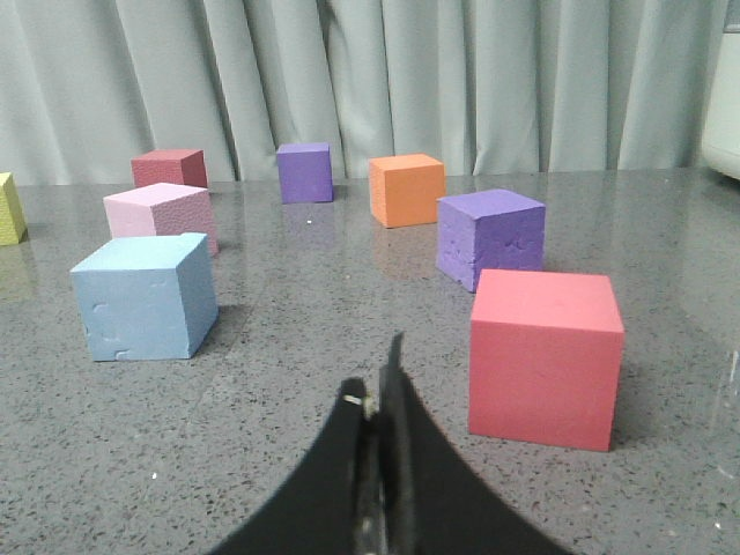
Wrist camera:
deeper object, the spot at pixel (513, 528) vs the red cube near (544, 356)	the red cube near (544, 356)
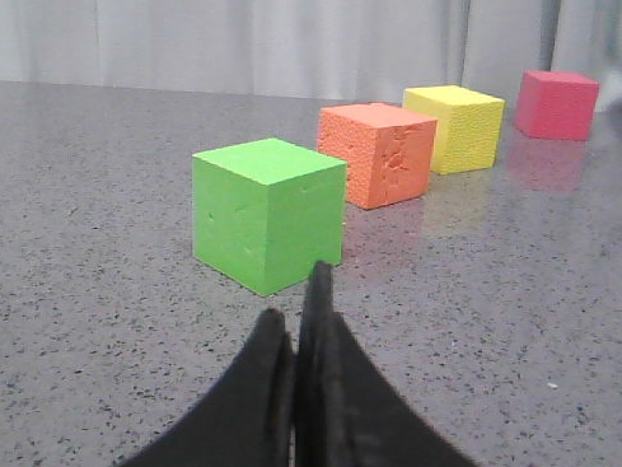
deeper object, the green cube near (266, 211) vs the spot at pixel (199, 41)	the spot at pixel (199, 41)
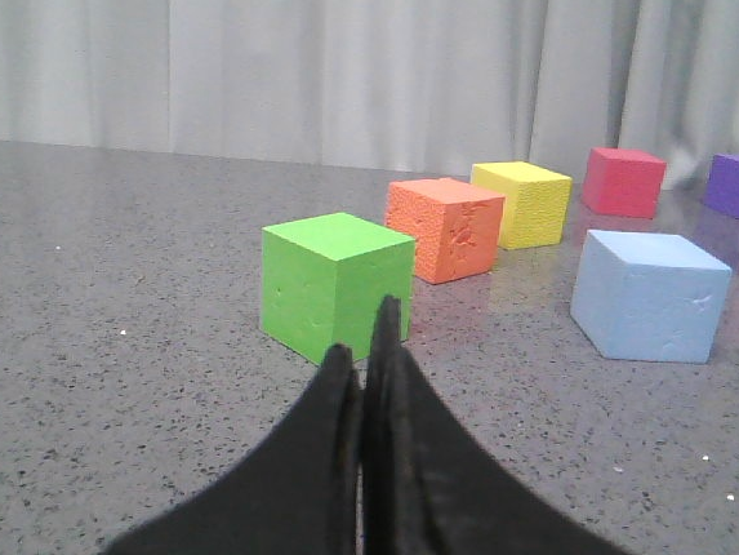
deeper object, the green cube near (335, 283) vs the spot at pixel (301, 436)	the green cube near (335, 283)
